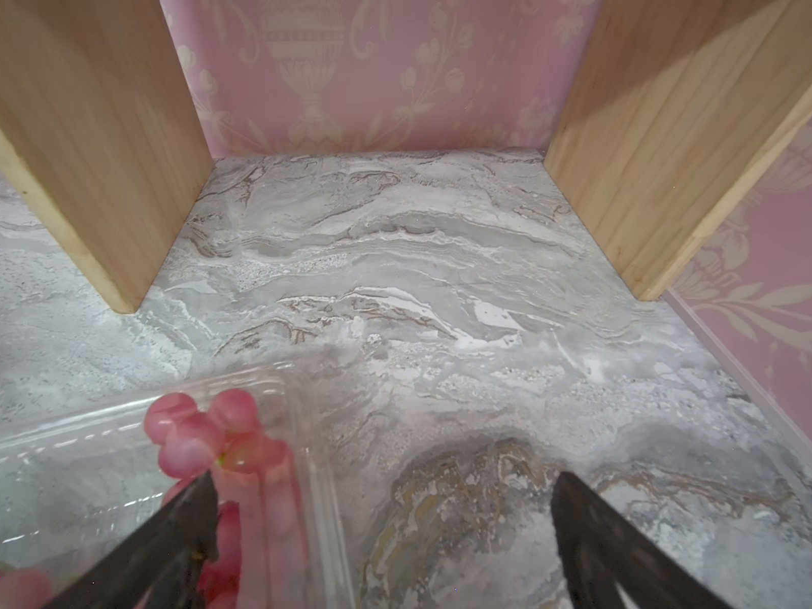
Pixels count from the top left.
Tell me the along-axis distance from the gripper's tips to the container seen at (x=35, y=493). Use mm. about 47 millimetres
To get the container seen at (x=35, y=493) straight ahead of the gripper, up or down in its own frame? down
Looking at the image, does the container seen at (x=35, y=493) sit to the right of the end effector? no
